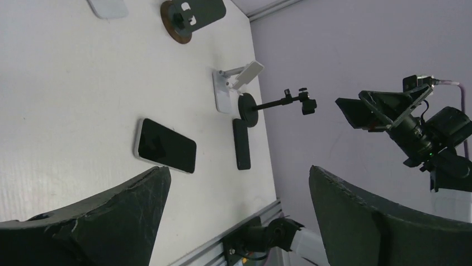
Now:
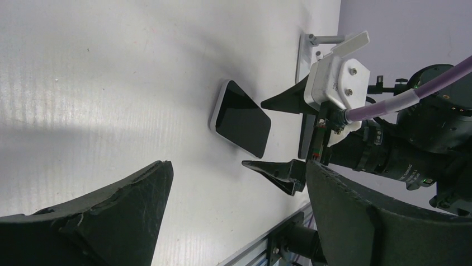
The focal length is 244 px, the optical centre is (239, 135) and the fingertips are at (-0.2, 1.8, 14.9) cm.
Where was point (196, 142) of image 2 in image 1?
[124, 167]
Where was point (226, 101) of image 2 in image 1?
[144, 134]
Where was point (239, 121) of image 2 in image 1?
[163, 147]
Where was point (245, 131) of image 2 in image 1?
[172, 154]
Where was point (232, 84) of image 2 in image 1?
[147, 121]
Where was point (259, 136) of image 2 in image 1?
[186, 156]
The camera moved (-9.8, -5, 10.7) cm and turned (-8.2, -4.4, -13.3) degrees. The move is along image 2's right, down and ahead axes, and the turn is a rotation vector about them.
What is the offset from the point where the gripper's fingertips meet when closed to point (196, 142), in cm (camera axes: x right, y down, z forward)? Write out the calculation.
In image 1: (124, 167)
Lens distortion: small
Corrected for the turn = (124, 167) rotated by (8.2, 4.4, 13.3) degrees = (146, 108)
Parallax in x = 146 − 196 = -50 px
Pixels from centre = 146 − 239 = -93 px
Depth = (focal length × move right − pixels from centre × move ahead) / parallax = (244 × (-9.8) − (-93) × 10.7) / (-50) = (-2391.2 − (-995.1)) / (-50) = -1396.1 / (-50) = 27.9 cm
Right of the camera = (x − centre x) × depth / focal length = (196 − 239) × 27.9 / 244 = -4.9 cm
Down from the camera = (y − centre y) × depth / focal length = (142 − 135) × 27.9 / 244 = 0.8 cm
From the fingertips = (right, down, depth) − fingertips = (-4.9, 0.8, 27.9) − (-0.2, 1.8, 14.9) = (-4.7, -1.0, 13.0) cm
Would closing now pinch that exact spot? no
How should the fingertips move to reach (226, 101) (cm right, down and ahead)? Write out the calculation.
In image 1: (144, 134)
Lens distortion: small
Corrected for the turn = (144, 134) rotated by (8.2, 4.4, 13.3) degrees = (170, 80)
Parallax in x = 170 − 226 = -56 px
Pixels from centre = 170 − 239 = -69 px
Depth = (focal length × move right − pixels from centre × move ahead) / parallax = (244 × (-9.8) − (-69) × 10.7) / (-56) = (-2391.2 − (-738.3)) / (-56) = -1652.9 / (-56) = 29.5 cm
Right of the camera = (x − centre x) × depth / focal length = (226 − 239) × 29.5 / 244 = -1.6 cm
Down from the camera = (y − centre y) × depth / focal length = (101 − 135) × 29.5 / 244 = -4.1 cm
From the fingertips = (right, down, depth) − fingertips = (-1.6, -4.1, 29.5) − (-0.2, 1.8, 14.9) = (-1.4, -5.9, 14.6) cm
Would closing now pinch that exact spot? no
